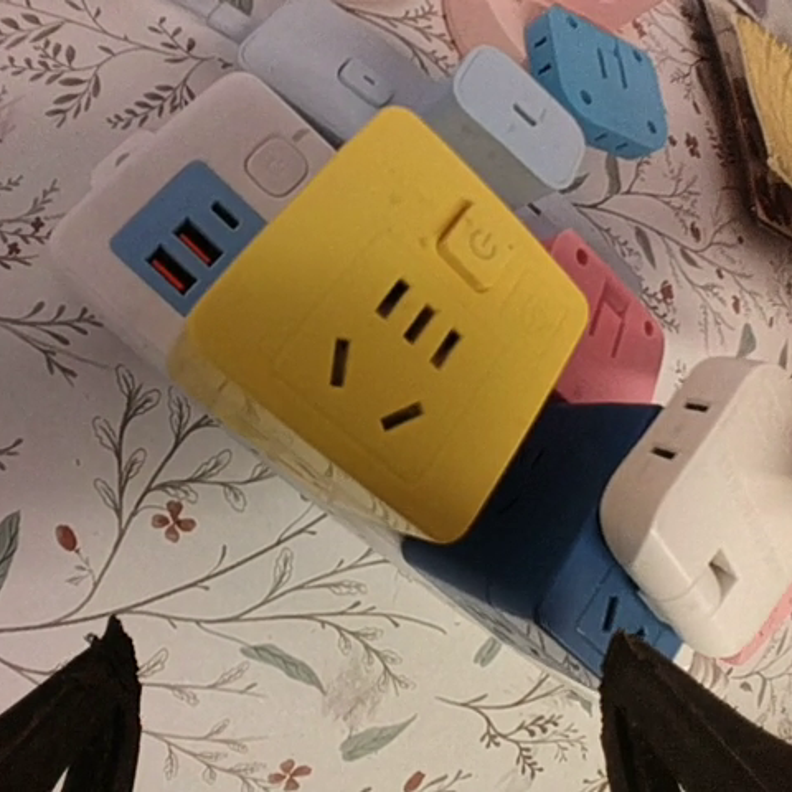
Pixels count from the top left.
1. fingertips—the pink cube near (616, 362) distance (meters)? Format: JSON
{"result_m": 0.127}
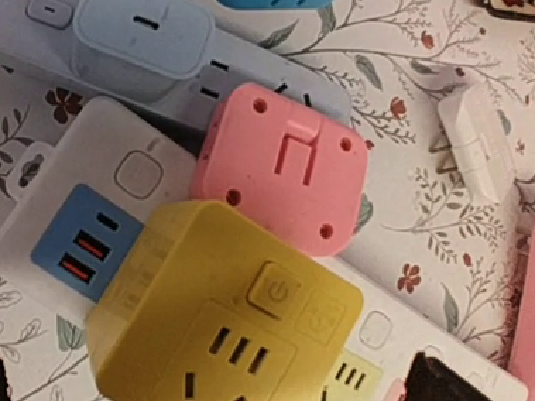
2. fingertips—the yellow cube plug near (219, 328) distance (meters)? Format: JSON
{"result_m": 0.024}
